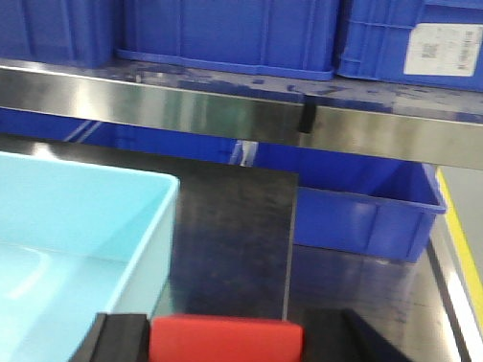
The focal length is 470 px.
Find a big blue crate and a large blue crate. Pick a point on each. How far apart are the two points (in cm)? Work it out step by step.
Big blue crate: pixel (264, 37), depth ≈ 71.6 cm
Large blue crate: pixel (70, 33), depth ≈ 65.8 cm
Gap across the image ≈ 27.3 cm
Depth gap = 71.6 - 65.8 = 5.8 cm
Total distance = sqrt(gap across the image^2 + depth gap^2) = sqrt(27.3^2 + 5.8^2) = 27.9 cm
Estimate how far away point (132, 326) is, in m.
0.103
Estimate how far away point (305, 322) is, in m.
0.107
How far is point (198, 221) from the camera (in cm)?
52.8
